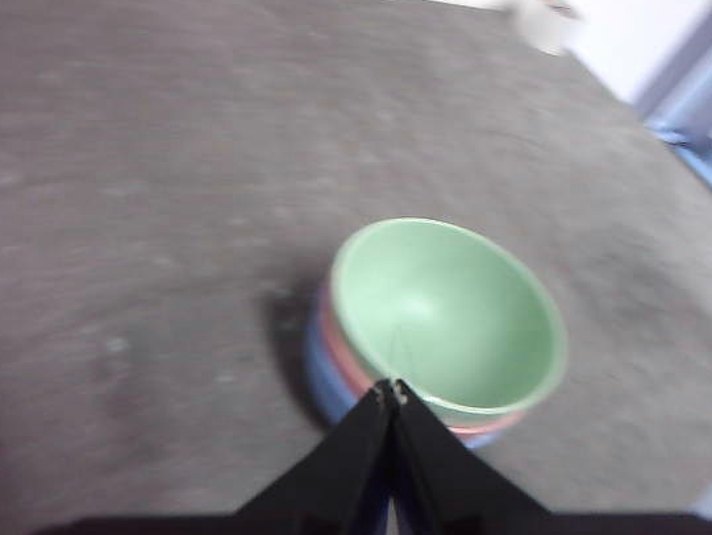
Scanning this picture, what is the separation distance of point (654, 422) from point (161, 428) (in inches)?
16.77

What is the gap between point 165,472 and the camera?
34.4cm

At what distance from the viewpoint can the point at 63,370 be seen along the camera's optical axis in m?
0.365

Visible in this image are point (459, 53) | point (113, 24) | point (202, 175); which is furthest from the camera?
point (459, 53)

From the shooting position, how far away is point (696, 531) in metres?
0.053

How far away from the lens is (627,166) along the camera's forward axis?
33.95 inches

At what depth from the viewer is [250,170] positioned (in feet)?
1.796

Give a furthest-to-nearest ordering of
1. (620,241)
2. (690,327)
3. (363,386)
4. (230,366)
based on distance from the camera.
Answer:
(620,241) > (690,327) > (230,366) > (363,386)

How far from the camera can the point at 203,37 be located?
65.8 cm

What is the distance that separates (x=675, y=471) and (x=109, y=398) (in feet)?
1.492

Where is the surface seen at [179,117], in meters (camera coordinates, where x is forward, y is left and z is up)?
(0.558, 0.160, 0.136)

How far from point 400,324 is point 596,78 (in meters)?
0.826

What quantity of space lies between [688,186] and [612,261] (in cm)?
33.4

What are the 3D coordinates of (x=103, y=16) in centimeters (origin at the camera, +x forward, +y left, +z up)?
(61.5, 24.9, 24.8)

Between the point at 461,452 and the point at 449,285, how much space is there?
34.8 centimetres

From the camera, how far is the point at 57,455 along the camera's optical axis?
33.2 cm

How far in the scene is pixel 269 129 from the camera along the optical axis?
598 mm

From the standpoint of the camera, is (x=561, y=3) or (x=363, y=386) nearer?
(x=363, y=386)

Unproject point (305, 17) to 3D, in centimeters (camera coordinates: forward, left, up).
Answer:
(77.9, 6.3, 31.9)

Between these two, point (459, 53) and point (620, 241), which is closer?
point (620, 241)

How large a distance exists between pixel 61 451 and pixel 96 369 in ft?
0.176

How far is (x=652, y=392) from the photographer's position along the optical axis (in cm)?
55.8

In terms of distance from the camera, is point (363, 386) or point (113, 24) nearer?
point (363, 386)
